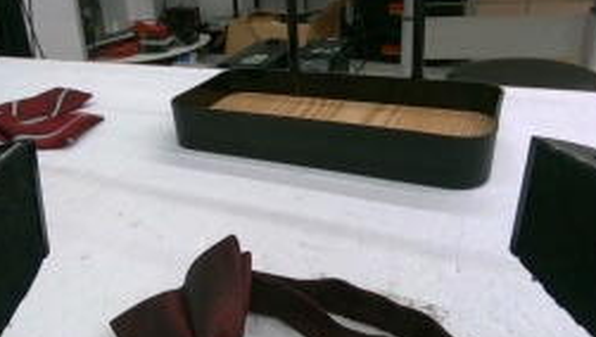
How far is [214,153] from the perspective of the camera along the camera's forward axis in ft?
1.083

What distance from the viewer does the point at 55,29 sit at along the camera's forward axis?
230.6cm

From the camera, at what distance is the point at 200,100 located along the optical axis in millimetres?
372

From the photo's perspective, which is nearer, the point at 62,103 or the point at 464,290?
the point at 464,290

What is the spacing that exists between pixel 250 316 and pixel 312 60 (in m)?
1.699

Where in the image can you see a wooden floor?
(350, 112)

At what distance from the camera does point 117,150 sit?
339 mm

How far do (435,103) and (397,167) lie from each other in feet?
0.316

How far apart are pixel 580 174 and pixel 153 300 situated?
0.464 feet

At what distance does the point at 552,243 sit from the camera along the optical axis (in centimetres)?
9.3

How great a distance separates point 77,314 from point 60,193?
11.2 cm

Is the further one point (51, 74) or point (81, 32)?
point (81, 32)

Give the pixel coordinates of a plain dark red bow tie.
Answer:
[224,328]

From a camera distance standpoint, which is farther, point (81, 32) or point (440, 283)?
point (81, 32)

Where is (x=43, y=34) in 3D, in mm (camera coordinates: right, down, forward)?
(-1187, -627, 2246)

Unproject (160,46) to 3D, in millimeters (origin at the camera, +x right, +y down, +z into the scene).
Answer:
(-811, -720, 2932)

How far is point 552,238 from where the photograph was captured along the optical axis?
0.305 feet

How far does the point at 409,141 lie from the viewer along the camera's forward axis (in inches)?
10.90

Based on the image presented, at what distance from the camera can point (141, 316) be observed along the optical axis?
0.571 ft
